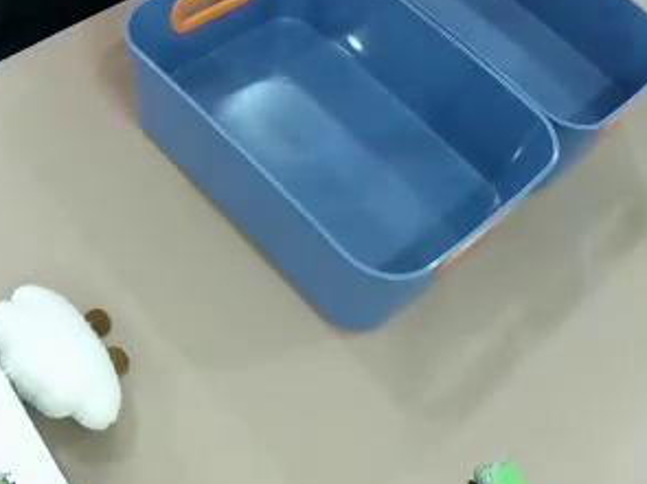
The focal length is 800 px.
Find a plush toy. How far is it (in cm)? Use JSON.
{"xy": [51, 351], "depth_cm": 45.6}
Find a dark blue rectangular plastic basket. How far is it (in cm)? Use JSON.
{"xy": [343, 128], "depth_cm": 61.6}
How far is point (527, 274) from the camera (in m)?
0.579
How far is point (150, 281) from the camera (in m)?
0.540
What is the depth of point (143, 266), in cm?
54.6
